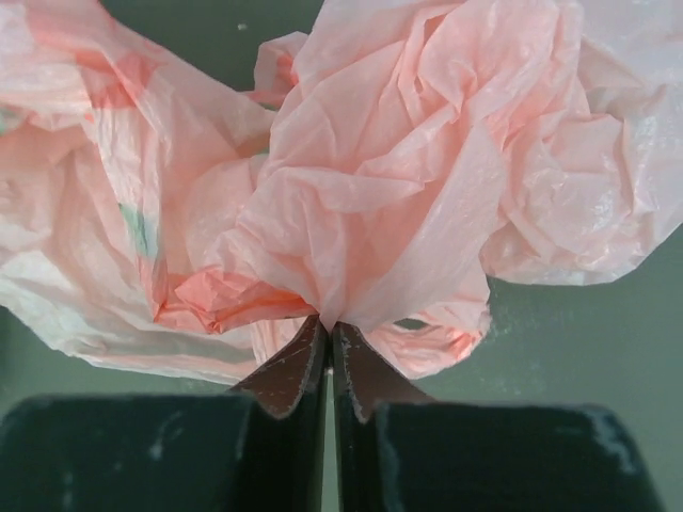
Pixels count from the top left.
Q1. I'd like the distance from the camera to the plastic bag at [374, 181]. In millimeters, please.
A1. approximately 135 millimeters

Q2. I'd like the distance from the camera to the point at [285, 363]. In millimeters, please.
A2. approximately 92 millimeters

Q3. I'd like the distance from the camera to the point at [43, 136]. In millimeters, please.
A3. approximately 171 millimeters

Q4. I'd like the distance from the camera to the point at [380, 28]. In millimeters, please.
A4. approximately 149 millimeters

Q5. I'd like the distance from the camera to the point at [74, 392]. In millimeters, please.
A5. approximately 251 millimeters

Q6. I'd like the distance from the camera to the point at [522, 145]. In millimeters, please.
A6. approximately 146 millimeters

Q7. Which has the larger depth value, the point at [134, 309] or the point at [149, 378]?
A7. the point at [149, 378]

